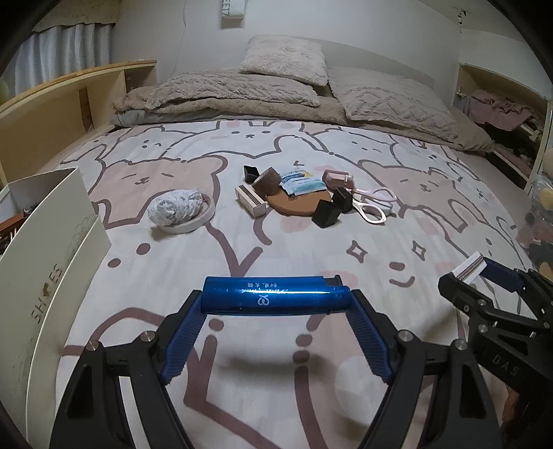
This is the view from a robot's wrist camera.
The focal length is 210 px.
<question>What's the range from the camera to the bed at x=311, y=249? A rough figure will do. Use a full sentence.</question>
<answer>The bed at x=311, y=249 has a depth from the camera of 0.24 m.</answer>
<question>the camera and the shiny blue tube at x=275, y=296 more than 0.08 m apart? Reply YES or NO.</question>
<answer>YES</answer>
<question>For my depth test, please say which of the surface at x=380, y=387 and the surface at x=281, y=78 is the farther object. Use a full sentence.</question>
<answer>Comparing the surface at x=281, y=78 and the surface at x=380, y=387, the more distant object is the surface at x=281, y=78.</answer>
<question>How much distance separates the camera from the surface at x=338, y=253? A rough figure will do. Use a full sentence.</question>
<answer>From where the picture was taken, the surface at x=338, y=253 is about 0.24 m away.</answer>
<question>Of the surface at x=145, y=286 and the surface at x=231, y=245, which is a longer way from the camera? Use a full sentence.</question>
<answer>Of the surface at x=145, y=286 and the surface at x=231, y=245, the one sitting further away is the surface at x=231, y=245.</answer>
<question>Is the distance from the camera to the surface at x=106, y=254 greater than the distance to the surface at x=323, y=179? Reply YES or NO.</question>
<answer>NO</answer>
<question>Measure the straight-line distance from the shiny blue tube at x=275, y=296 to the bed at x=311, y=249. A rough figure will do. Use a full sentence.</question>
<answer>The real-world distance between the shiny blue tube at x=275, y=296 and the bed at x=311, y=249 is approximately 0.14 m.</answer>
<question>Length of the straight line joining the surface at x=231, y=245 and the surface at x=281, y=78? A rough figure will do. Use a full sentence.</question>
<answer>The vector from the surface at x=231, y=245 to the surface at x=281, y=78 has a length of 0.80 m.</answer>
